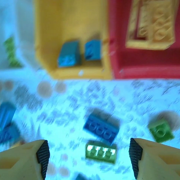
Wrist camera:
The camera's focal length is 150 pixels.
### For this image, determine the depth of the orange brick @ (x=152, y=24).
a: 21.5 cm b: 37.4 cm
a

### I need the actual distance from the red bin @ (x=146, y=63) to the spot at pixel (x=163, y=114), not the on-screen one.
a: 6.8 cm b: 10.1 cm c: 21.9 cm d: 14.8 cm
b

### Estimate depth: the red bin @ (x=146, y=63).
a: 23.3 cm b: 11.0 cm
a

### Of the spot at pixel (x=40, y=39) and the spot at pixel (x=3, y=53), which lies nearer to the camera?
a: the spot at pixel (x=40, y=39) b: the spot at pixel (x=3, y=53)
a

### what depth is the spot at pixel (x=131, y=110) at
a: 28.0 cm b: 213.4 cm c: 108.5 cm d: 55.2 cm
a

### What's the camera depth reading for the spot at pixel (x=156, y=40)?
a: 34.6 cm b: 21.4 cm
b

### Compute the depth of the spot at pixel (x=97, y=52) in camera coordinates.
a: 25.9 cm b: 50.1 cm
a

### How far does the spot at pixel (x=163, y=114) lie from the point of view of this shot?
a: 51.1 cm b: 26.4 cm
b

